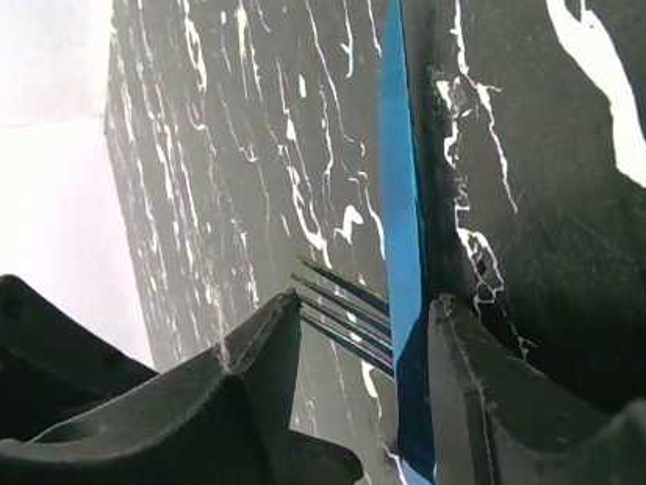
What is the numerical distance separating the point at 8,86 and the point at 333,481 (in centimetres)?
70.6

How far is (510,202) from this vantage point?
122 mm

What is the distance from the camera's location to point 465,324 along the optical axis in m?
0.119

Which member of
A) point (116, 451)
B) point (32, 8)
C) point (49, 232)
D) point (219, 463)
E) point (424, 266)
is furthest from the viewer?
point (49, 232)

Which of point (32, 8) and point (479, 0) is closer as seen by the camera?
point (479, 0)

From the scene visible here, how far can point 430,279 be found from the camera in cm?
15.7

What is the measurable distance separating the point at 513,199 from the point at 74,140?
0.868 m

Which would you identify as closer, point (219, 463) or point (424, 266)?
point (219, 463)

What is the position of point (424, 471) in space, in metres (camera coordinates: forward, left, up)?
(0.172, -0.026, -0.058)

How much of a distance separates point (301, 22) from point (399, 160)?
2.78 inches

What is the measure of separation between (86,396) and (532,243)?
140 millimetres

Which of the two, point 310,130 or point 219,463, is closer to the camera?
point 219,463

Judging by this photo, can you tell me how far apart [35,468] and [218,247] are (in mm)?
329

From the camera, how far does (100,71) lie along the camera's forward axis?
787 millimetres

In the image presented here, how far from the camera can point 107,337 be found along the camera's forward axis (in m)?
0.855

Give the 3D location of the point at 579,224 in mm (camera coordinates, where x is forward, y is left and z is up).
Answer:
(107, -42, 3)

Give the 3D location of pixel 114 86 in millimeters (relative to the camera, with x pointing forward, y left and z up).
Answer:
(708, 208, 158)

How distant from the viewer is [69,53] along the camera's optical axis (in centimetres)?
74.0

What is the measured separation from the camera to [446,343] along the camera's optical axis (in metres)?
0.115

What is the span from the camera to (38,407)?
0.675 feet

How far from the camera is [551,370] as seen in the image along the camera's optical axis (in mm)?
120

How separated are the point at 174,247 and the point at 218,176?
19.6cm

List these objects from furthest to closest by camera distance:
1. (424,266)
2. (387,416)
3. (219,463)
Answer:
(387,416) → (424,266) → (219,463)
